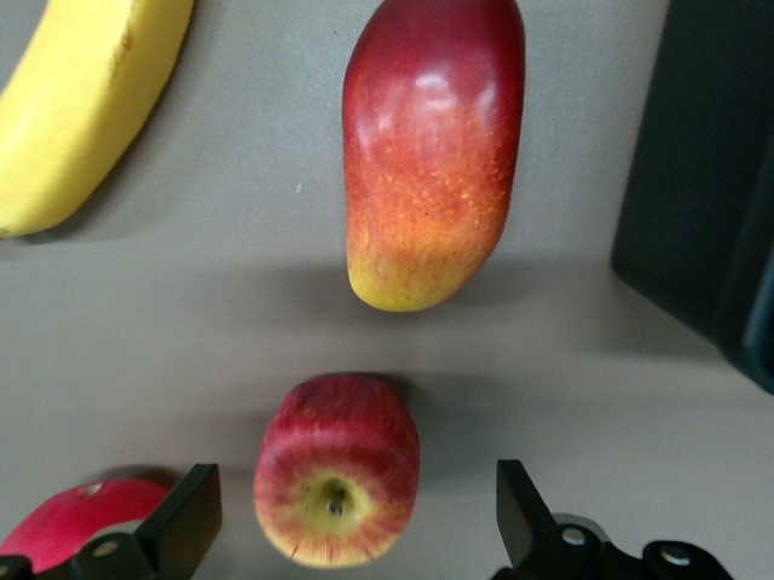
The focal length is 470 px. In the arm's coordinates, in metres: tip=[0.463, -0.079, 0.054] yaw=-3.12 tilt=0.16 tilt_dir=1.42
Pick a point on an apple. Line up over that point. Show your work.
Apple: pixel (336, 470)
Where the gripper would land: (362, 462)
Error right in the image ≈ -0.010 m
Error up in the image ≈ -0.004 m
Image right, in the arm's axes = (cos(yaw), sin(yaw)) = (cos(-3.12), sin(-3.12)) = (-1.000, -0.022)
Image up, in the arm's axes = (-sin(yaw), cos(yaw)) = (0.022, -1.000)
Move = error right × image right + error up × image up = -0.010 × (-1.000, -0.022) + (-0.004) × (0.022, -1.000) = (0.010, 0.004) m
Target = tip + move = (0.463, -0.079) + (0.010, 0.004) = (0.473, -0.075) m
Distance to move = √(0.010² + 0.004²) = 0.011 m
Lined up before the move (within 0.02 m)? 0.011 < 0.02, so yes
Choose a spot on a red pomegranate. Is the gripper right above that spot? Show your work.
Red pomegranate: pixel (73, 514)
Where the gripper would land: (362, 462)
Error right in the image ≈ -0.126 m
Error up in the image ≈ -0.035 m
Image right, in the arm's axes = (cos(yaw), sin(yaw)) = (cos(-3.12), sin(-3.12)) = (-1.000, -0.022)
Image up, in the arm's axes = (-sin(yaw), cos(yaw)) = (0.022, -1.000)
Move = error right × image right + error up × image up = -0.126 × (-1.000, -0.022) + (-0.035) × (0.022, -1.000) = (0.125, 0.038) m
Target = tip + move = (0.463, -0.079) + (0.125, 0.038) = (0.588, -0.041) m
Distance to move = √(0.125² + 0.038²) = 0.131 m
Lined up (within 0.02 m)? 0.131 ≥ 0.02, so no
